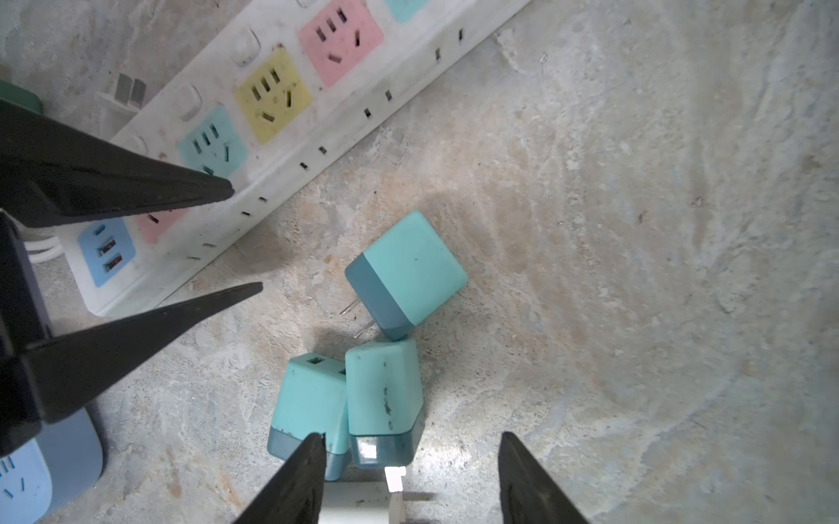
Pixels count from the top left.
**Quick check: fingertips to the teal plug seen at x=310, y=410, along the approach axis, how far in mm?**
40 millimeters

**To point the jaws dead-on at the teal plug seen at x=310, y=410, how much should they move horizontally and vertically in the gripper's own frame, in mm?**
left: 48 millimeters and down: 31 millimeters

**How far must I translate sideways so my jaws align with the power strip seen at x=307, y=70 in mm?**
left: 52 millimeters

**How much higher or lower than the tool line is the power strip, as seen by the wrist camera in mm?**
up: 109 millimeters

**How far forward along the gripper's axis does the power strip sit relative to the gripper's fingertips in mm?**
113 millimeters

